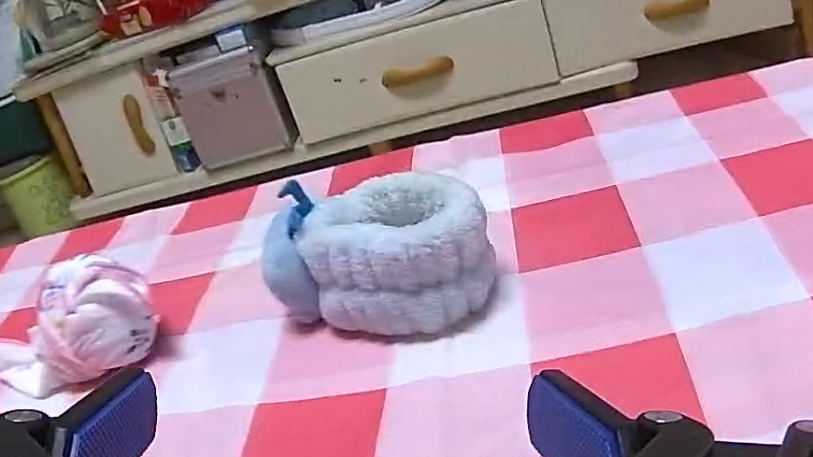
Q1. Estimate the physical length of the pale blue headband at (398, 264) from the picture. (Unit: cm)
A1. 9.5 cm

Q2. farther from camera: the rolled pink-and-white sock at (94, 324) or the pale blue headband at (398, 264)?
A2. the rolled pink-and-white sock

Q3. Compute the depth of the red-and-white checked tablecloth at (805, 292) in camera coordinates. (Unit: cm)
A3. 20.8 cm

